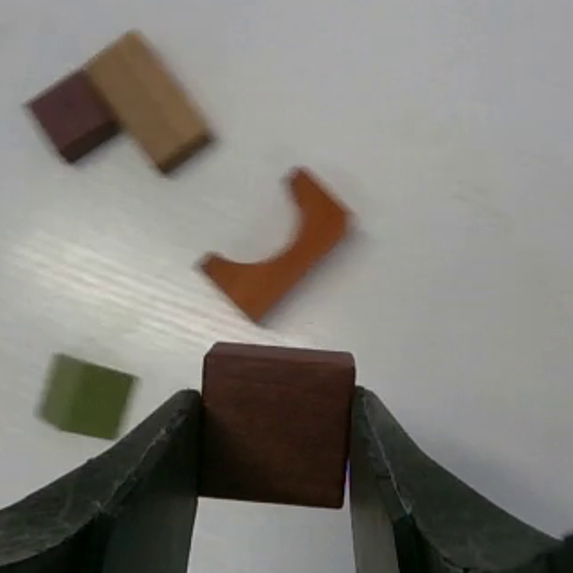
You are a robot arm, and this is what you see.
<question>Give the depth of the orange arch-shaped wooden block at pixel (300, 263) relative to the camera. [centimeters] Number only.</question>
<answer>28.1</answer>
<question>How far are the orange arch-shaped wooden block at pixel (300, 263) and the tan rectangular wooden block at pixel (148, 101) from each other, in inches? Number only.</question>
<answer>4.0</answer>
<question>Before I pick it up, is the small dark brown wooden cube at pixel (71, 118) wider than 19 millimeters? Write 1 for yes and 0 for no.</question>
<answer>1</answer>
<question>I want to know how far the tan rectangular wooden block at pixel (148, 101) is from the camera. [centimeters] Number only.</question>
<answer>30.7</answer>
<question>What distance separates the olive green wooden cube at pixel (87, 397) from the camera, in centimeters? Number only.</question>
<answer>29.5</answer>
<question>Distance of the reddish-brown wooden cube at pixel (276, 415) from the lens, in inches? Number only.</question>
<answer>5.6</answer>
